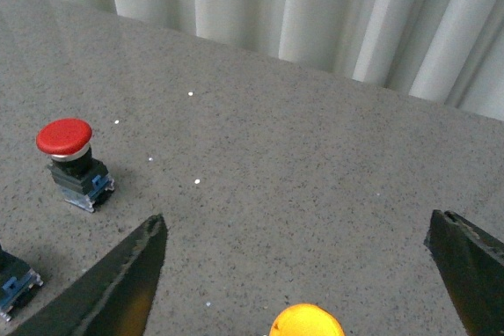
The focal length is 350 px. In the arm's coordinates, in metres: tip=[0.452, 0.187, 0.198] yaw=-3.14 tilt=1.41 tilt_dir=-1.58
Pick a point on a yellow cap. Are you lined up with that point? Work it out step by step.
Yellow cap: pixel (308, 330)
Where the gripper would land, going straight down: below the picture
Error right in the picture ≈ 0.023 m
Error up in the picture ≈ 0.013 m
Picture right, in the arm's axes = (cos(yaw), sin(yaw)) = (cos(-3.14), sin(-3.14)) = (-1.000, -0.002)
Picture up, in the arm's axes = (-sin(yaw), cos(yaw)) = (0.002, -1.000)
Move = error right × picture right + error up × picture up = 0.023 × (-1.000, -0.002) + 0.013 × (0.002, -1.000) = (-0.023, -0.013) m
New position = tip + move = (0.452, 0.187) + (-0.023, -0.013) = (0.429, 0.174) m
Length of the move = √((-0.023)² + (-0.013)²) = 0.026 m
Lined up (within 0.02 m)? 0.026 ≥ 0.02, so no
